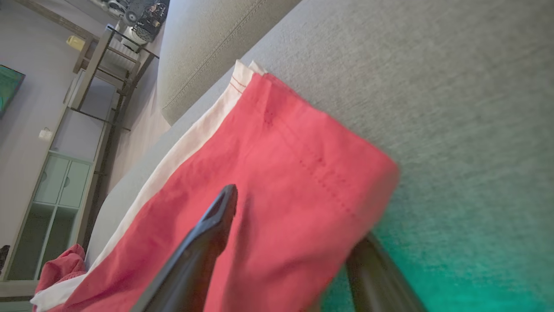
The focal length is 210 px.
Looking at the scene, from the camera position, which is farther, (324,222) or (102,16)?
(102,16)

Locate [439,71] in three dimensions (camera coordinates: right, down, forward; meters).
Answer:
(0.063, -0.039, 0.080)

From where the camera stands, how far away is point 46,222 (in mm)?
1590

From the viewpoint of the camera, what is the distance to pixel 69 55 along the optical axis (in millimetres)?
2391

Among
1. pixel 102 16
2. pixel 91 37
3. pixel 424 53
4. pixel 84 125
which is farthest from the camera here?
pixel 102 16

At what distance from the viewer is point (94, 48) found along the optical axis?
228.0cm

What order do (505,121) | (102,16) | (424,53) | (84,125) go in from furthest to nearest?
(102,16) → (84,125) → (424,53) → (505,121)

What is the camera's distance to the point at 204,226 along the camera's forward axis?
0.264 ft

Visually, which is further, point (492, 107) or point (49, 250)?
point (49, 250)

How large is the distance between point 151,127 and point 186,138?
1689 mm

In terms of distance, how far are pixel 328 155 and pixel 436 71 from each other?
2.14 inches

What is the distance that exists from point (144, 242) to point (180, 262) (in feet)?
0.348

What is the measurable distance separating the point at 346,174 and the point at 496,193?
0.143 feet

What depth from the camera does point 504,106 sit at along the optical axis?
0.065 m

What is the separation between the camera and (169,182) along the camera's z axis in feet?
0.491

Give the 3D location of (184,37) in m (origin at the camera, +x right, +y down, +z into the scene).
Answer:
(-0.181, -0.263, 0.409)

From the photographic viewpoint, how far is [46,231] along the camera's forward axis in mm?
1559

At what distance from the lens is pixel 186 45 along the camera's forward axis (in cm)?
39.8

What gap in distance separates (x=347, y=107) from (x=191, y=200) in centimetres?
11.1

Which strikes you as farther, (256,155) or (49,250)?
(49,250)

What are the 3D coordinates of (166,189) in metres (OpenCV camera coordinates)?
(-0.078, 0.011, 0.150)

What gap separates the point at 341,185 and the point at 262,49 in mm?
161

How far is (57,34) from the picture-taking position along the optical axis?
2.357m
